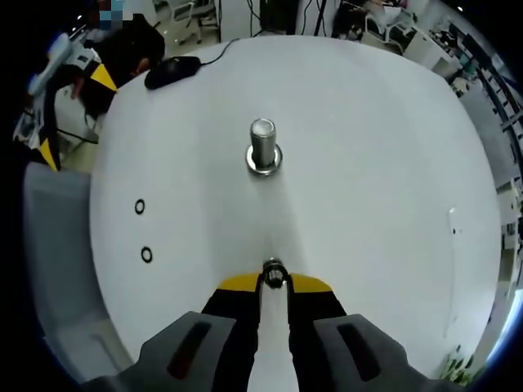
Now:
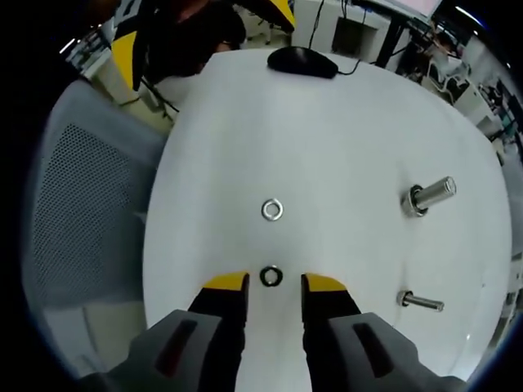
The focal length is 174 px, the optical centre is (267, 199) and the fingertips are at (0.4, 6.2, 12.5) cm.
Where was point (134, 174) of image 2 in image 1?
[74, 210]
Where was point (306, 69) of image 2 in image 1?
[175, 75]
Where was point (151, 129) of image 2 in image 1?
[79, 174]
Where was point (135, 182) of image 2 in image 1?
[77, 216]
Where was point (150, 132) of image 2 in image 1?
[79, 177]
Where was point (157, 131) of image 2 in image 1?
[84, 174]
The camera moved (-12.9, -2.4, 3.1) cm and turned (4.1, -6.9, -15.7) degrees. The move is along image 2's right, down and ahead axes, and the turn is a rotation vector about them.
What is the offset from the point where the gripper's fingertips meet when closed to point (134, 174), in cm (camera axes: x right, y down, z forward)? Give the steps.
In image 1: (74, 210)
Lens distortion: too large to triangulate
Estimated depth: about 15.6 cm
Right of the camera: about -15.3 cm
Down from the camera: about -2.9 cm
Offset = (right, down, depth) - fingertips = (-15.3, -2.9, 15.6) - (0.4, 6.2, 12.5) = (-15.7, -9.1, 3.1) cm
Is that point where the fingertips would close? no
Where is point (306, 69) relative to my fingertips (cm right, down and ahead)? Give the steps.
In image 1: (175, 75)
Lens distortion: too large to triangulate
Estimated depth: about 19.6 cm
Right of the camera: about 5.7 cm
Down from the camera: about -19.0 cm
Offset = (right, down, depth) - fingertips = (5.7, -19.0, 19.6) - (0.4, 6.2, 12.5) = (5.3, -25.2, 7.1) cm
Is that point where the fingertips would close? no
